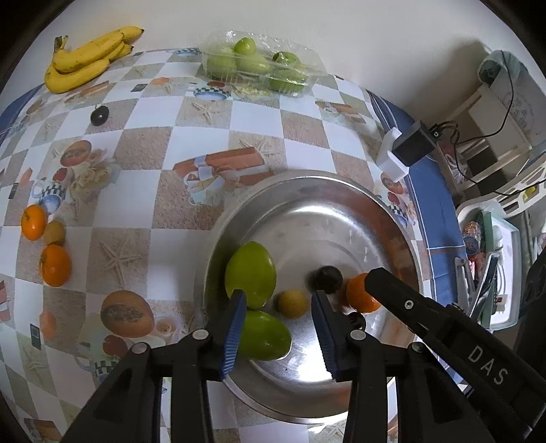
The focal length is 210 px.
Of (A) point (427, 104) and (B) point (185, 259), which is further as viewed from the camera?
(A) point (427, 104)

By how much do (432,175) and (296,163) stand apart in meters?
0.353

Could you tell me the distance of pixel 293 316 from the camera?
0.543 ft

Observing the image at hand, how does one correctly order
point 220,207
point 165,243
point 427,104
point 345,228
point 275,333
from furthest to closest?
1. point 427,104
2. point 345,228
3. point 220,207
4. point 165,243
5. point 275,333

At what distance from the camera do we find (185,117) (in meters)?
0.202

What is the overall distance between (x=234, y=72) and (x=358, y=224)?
10.65 inches

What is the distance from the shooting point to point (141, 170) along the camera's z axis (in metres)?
0.171

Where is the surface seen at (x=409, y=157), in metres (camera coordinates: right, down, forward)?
(0.198, -0.124, 0.250)

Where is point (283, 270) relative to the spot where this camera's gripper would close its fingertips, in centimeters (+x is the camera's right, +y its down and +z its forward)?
(0.6, -0.7, 5.9)

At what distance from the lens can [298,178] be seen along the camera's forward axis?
7.29 inches

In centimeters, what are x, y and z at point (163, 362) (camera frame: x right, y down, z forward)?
(-4.3, 4.7, 6.1)

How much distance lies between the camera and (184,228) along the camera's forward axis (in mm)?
172

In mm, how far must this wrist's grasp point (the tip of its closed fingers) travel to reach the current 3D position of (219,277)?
48

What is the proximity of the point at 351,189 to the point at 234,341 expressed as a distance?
0.185 metres

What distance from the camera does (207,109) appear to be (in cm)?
21.5

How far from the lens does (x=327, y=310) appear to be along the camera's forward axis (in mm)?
91

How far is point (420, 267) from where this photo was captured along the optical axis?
25.2 cm

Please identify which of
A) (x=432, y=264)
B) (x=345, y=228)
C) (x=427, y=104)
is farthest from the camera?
(x=427, y=104)

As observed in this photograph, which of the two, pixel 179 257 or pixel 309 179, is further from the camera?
pixel 309 179

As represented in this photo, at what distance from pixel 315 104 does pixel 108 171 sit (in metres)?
0.306

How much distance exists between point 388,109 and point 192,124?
1.383 feet

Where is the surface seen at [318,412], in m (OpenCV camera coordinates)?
(0.036, 0.148, 0.131)

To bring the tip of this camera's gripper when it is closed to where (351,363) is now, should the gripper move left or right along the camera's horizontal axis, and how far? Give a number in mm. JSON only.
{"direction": "right", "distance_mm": 27}

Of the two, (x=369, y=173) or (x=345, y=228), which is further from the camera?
(x=369, y=173)

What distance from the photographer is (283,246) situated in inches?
7.71

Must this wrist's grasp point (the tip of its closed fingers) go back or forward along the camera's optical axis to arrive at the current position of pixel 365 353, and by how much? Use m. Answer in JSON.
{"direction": "back", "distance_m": 0.070}

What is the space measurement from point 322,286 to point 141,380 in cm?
15.9
